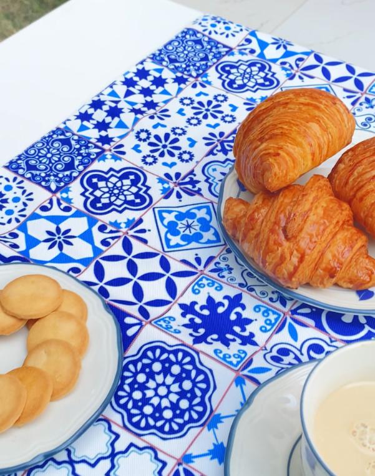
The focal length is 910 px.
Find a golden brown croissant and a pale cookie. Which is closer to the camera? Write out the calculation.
Golden brown croissant: pixel (289, 136), depth ≈ 80.2 cm
Pale cookie: pixel (57, 364), depth ≈ 69.6 cm
Depths: 69.6 < 80.2
Closer: pale cookie
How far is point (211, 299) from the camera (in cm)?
80.2
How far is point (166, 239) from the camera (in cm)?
85.4
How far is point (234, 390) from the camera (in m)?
0.738
